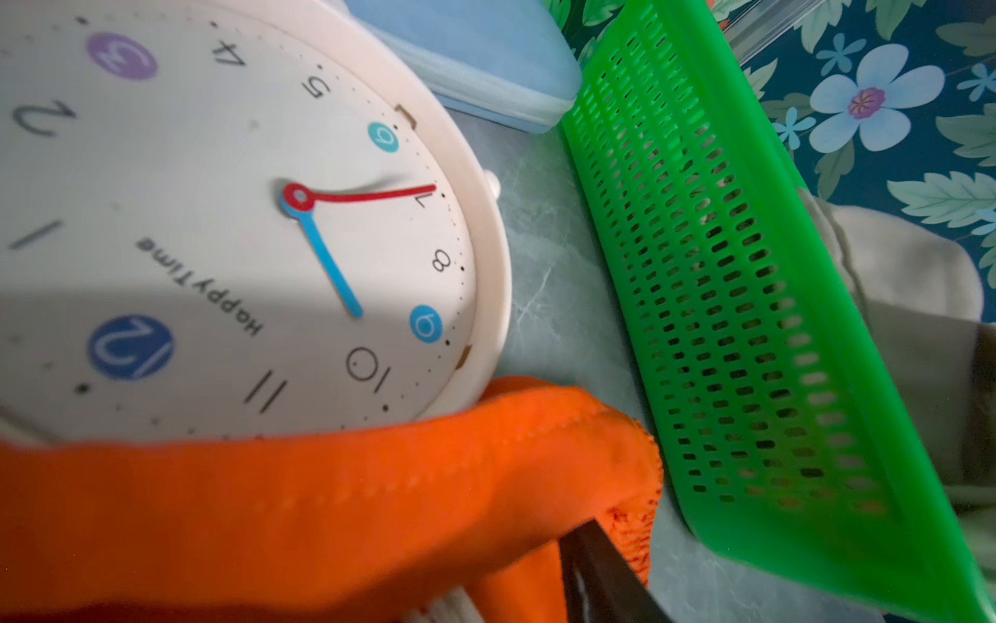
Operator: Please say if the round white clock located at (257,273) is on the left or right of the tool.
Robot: Relative to the gripper, the round white clock located at (257,273) is on the left.
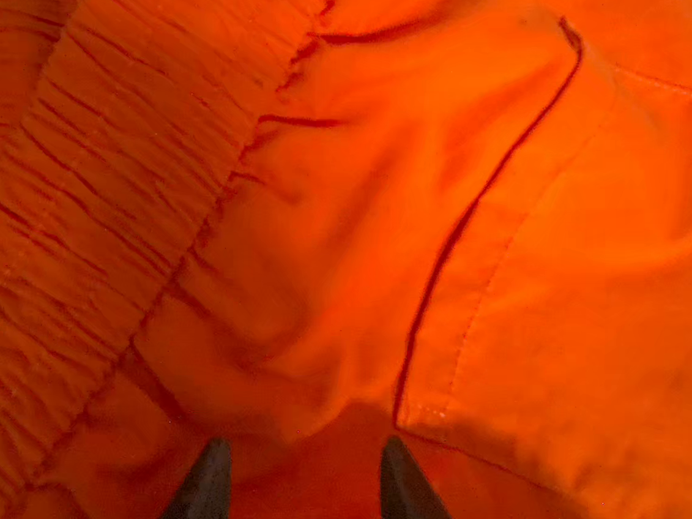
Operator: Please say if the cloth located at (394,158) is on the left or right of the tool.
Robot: Relative to the gripper, the cloth located at (394,158) is on the right.
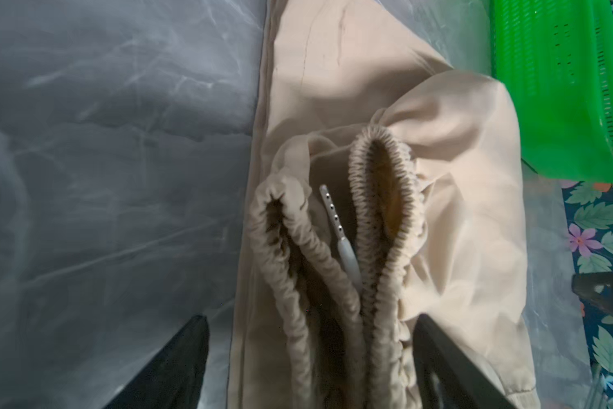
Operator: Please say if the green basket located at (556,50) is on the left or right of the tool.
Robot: Relative to the gripper, the green basket located at (556,50) is on the right.
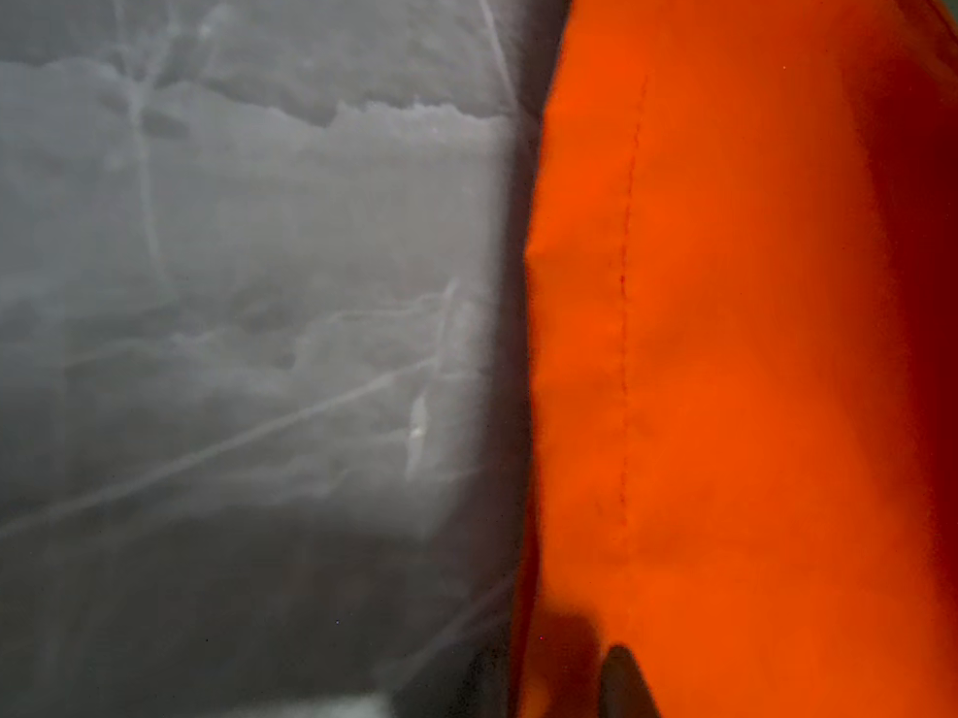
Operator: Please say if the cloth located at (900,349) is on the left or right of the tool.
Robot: Relative to the gripper, the cloth located at (900,349) is on the right.
